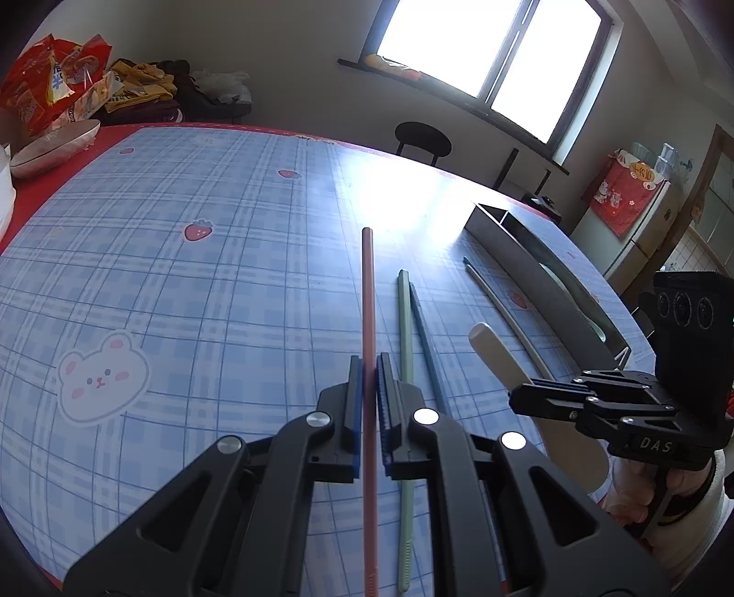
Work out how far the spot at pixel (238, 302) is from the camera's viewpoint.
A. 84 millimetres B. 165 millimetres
B
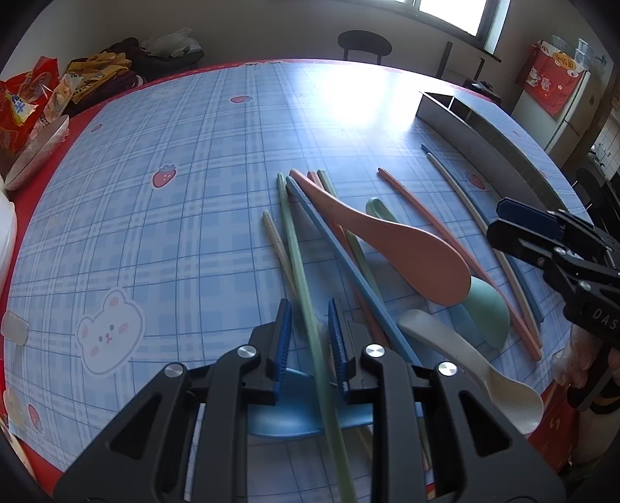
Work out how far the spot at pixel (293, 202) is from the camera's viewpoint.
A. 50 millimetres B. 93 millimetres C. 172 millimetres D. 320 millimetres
C
